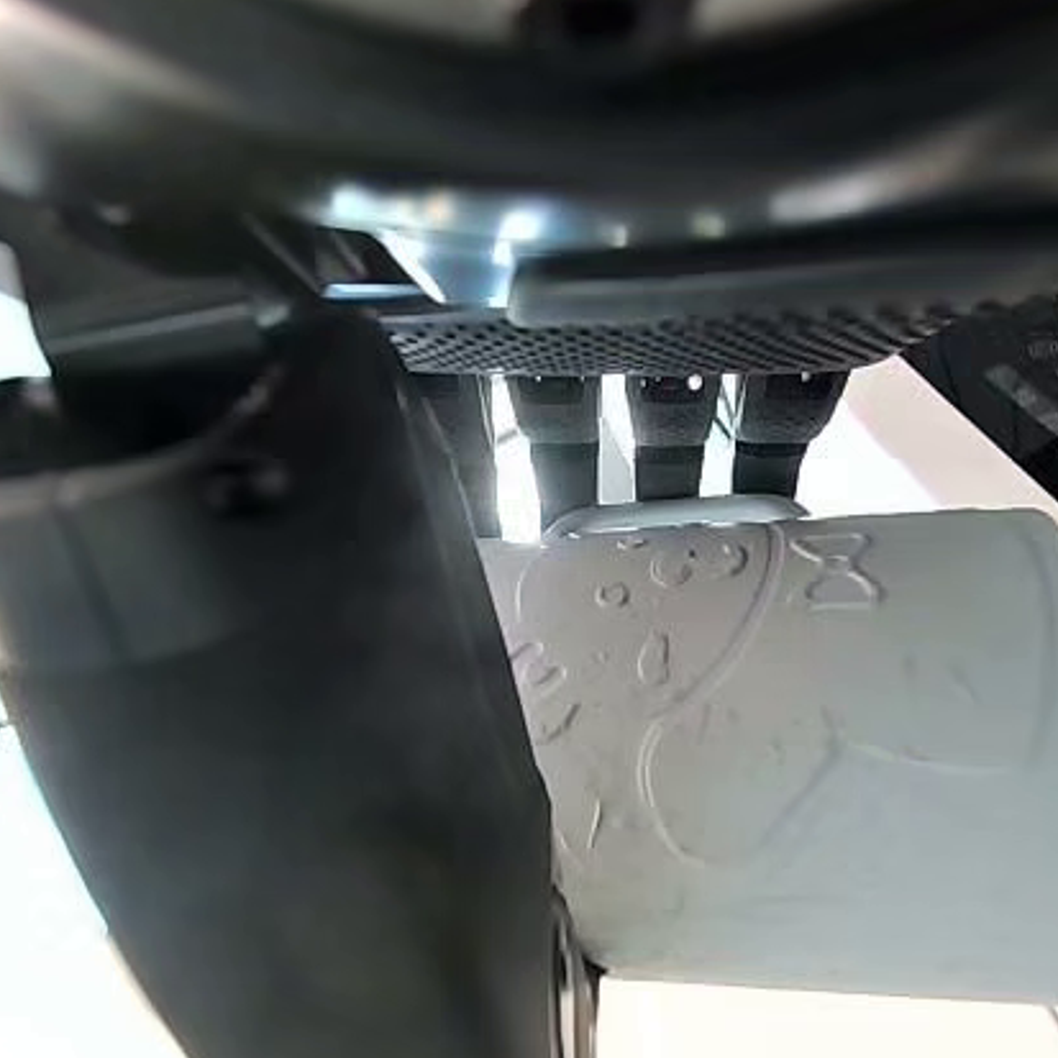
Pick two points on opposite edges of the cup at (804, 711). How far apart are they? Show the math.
Physical span ≈ 6.0 cm
Endpoints: (804, 513), (804, 990)
Span in pixels = 990 − 513 = 477 px
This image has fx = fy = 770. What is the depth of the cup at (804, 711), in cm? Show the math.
Distance from the camera = focal length × physical span / span in pixels = 770 × 6.0 / 477 = 9.7 cm
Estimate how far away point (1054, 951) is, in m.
0.090
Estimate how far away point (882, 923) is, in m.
0.090
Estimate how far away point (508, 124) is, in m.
0.045
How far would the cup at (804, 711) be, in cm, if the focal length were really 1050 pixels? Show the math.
Distance from the camera = focal length × physical span / span in pixels = 1050 × 6.0 / 477 = 13.2 cm
